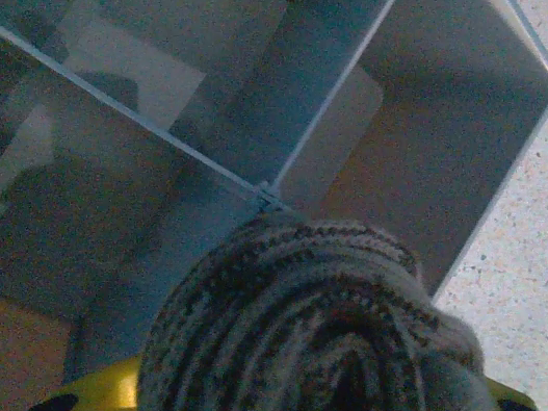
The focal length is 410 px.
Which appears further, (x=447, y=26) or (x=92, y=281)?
(x=92, y=281)

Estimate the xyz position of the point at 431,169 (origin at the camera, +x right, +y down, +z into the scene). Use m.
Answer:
(0.051, -0.012, 0.130)

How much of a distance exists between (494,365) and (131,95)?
27.5cm

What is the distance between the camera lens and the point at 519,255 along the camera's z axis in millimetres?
252

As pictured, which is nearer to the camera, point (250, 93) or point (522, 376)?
point (250, 93)

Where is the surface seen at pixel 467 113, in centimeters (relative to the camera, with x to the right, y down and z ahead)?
(6.1, -2.9, 12.7)

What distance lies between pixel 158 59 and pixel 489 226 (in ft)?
0.660

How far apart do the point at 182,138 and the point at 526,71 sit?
114 mm

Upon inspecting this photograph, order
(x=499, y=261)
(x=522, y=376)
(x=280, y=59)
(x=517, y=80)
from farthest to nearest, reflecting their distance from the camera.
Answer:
1. (x=522, y=376)
2. (x=499, y=261)
3. (x=280, y=59)
4. (x=517, y=80)

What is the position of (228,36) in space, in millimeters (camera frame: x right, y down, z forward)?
(-17, -63, 151)

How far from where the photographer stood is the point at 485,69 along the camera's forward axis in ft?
0.397

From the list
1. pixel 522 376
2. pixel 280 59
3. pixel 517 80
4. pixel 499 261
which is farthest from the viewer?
pixel 522 376

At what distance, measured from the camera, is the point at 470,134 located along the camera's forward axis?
122 millimetres

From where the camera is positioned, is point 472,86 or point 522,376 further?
point 522,376

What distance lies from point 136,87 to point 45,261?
0.071 m

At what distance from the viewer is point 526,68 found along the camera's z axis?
110 mm

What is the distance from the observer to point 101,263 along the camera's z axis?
0.506ft

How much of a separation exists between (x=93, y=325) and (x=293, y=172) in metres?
0.096

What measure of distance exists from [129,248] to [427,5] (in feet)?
0.429

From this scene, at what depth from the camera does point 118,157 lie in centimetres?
14.8

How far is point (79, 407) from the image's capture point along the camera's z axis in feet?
0.202

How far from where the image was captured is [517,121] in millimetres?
110

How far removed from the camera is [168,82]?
0.148 meters
